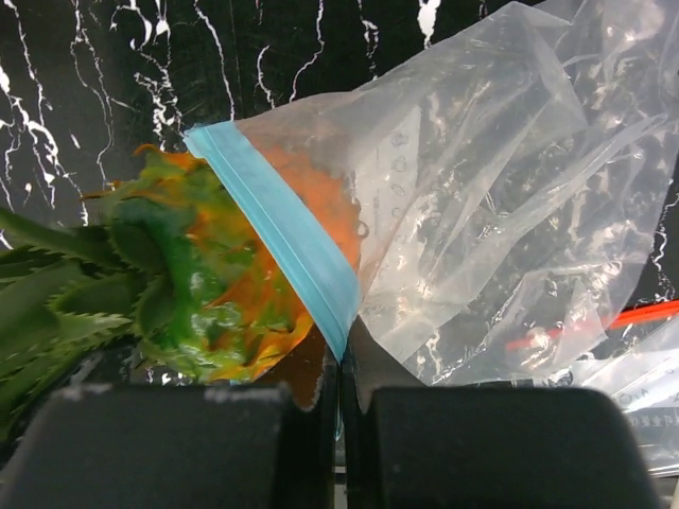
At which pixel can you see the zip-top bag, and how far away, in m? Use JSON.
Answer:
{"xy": [467, 190], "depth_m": 0.292}

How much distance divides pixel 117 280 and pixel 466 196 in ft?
0.768

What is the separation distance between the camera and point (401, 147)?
291mm

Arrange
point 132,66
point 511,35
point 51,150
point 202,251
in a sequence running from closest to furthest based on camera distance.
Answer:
point 202,251
point 511,35
point 132,66
point 51,150

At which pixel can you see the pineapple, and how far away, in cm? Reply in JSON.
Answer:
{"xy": [202, 286], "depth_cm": 13.3}

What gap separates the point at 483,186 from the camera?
0.291 metres

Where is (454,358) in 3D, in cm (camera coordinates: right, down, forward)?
(8.8, 8.0, 33.1)

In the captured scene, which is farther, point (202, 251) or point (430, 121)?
point (430, 121)

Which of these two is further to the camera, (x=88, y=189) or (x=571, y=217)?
(x=88, y=189)

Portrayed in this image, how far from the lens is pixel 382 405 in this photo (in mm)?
36

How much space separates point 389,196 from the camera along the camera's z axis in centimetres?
29.9

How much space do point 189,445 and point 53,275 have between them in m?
0.109

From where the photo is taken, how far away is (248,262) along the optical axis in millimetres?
140

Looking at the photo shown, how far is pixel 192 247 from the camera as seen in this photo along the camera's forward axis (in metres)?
0.137

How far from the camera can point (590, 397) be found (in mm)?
34

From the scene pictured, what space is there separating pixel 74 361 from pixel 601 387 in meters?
0.372

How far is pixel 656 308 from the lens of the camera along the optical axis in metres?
0.309

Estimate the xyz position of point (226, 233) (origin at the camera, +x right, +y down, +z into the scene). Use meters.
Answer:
(-0.040, -0.009, 0.141)

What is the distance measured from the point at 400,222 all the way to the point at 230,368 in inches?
7.49
